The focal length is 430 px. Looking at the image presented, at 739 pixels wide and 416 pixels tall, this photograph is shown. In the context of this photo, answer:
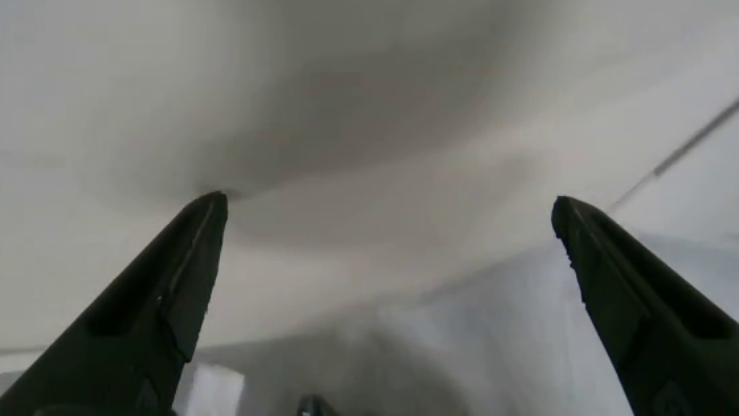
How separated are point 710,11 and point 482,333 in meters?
0.572

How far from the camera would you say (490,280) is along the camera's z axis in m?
0.688

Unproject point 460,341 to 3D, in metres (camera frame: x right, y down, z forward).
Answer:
(0.143, 0.211, 0.682)

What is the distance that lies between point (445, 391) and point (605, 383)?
0.229m

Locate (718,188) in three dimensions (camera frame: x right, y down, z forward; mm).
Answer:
(276, -15, 345)

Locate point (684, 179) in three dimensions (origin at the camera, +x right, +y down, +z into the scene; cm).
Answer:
(24.5, -2.2, 34.0)

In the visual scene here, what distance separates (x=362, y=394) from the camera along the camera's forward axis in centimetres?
70.5

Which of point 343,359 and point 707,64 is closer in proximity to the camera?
point 707,64

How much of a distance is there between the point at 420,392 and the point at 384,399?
0.197 feet

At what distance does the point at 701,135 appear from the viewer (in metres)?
0.270

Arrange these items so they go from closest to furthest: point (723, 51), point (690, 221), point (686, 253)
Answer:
point (723, 51) < point (690, 221) < point (686, 253)

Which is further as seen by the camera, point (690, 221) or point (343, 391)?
point (343, 391)

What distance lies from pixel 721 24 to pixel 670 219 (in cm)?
31.8

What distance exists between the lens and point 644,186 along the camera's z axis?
360mm

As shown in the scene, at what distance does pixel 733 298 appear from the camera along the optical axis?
59.2cm

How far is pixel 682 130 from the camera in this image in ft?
0.874

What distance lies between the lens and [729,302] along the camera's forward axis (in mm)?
592

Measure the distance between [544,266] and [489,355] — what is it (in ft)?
0.530

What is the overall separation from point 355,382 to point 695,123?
0.608 meters

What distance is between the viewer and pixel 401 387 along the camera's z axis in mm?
690

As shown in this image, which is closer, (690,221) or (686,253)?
(690,221)

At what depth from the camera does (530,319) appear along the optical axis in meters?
0.660

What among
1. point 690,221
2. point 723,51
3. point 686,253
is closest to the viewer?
point 723,51
